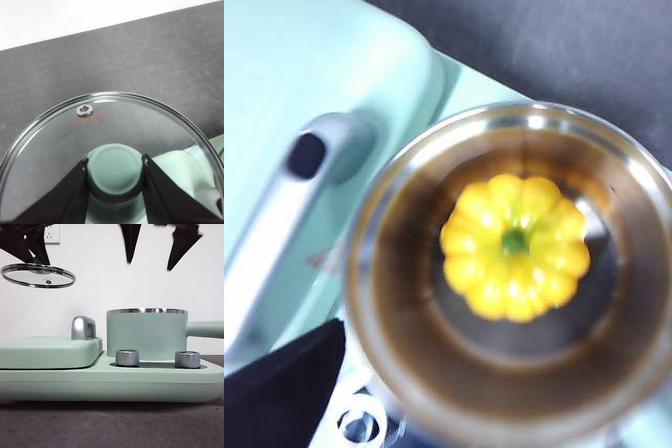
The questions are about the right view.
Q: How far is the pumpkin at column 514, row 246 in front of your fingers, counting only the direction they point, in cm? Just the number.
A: 10.9
